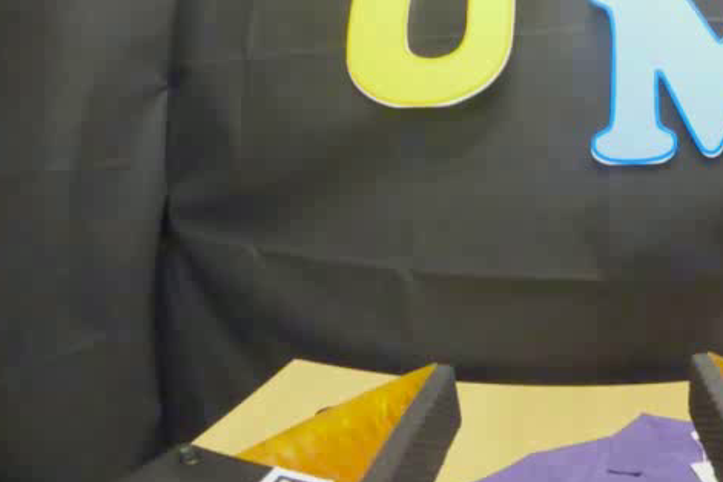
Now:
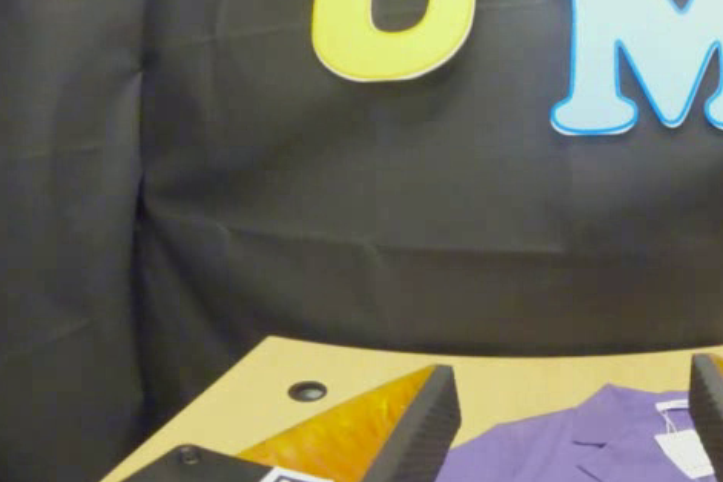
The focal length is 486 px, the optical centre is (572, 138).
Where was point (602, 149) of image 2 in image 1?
[642, 178]
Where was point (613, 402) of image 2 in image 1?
[648, 431]
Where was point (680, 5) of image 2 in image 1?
[719, 33]
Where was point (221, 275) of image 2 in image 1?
[249, 295]
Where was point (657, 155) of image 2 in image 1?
[697, 184]
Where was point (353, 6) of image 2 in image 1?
[389, 31]
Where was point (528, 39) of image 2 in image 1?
[567, 66]
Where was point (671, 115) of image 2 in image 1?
[710, 145]
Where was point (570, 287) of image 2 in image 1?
[607, 316]
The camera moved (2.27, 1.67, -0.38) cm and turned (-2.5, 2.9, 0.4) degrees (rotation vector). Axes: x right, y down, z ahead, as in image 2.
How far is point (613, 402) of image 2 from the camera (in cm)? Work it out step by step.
Same point in image 1: (648, 431)
Lens distortion: too large to triangulate
Depth ≈ 51.6 cm
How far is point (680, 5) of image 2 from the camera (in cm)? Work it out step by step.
Same point in image 1: (719, 33)
Lens distortion: too large to triangulate
Depth ≈ 73.6 cm
